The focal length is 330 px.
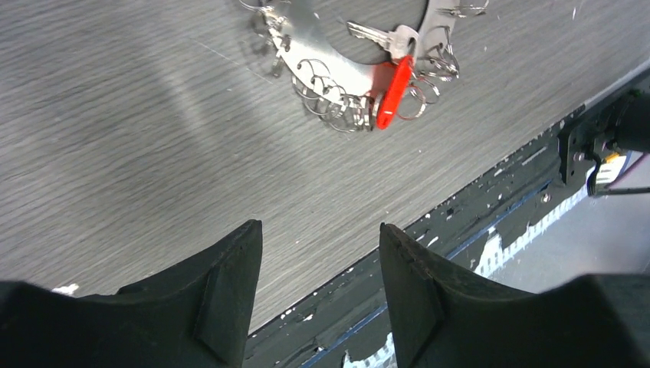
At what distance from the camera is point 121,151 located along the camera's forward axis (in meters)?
0.160

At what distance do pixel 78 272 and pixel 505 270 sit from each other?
0.398m

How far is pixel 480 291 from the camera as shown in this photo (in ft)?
0.213

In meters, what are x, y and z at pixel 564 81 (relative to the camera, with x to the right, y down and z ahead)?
(0.229, -0.100, 0.313)

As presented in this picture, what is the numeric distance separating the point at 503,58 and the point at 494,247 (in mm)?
191

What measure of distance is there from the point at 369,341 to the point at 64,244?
242 millimetres

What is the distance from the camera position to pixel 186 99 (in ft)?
0.545

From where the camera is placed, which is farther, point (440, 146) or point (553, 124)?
point (553, 124)

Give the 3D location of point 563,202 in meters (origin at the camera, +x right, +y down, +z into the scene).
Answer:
(0.281, 0.019, 0.386)

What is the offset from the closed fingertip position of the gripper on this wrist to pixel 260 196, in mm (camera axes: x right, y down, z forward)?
(-37, -11, 54)

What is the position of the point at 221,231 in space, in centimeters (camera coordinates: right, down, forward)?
(-6.2, 2.7, 19.9)

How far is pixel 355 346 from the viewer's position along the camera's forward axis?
0.953 ft

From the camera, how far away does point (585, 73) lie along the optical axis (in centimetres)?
32.6

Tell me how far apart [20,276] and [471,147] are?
307 millimetres

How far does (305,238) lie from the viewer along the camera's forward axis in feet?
0.754

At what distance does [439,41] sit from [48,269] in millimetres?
267

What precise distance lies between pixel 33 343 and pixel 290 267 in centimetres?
20.0

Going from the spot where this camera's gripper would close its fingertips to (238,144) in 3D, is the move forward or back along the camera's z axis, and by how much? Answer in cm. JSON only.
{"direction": "forward", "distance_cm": 3.7}

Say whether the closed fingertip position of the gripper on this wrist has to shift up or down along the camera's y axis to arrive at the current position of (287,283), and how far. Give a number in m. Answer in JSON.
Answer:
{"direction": "down", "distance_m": 0.051}

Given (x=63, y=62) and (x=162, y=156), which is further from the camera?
(x=162, y=156)

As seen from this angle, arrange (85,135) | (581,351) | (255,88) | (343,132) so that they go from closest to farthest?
(581,351)
(85,135)
(255,88)
(343,132)

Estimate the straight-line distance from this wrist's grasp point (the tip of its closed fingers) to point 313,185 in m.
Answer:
0.072

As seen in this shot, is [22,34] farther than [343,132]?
No

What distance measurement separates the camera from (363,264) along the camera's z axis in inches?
10.45

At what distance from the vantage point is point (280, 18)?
174mm

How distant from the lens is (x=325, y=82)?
0.198m

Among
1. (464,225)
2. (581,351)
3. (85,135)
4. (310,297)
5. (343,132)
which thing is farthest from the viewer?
(464,225)
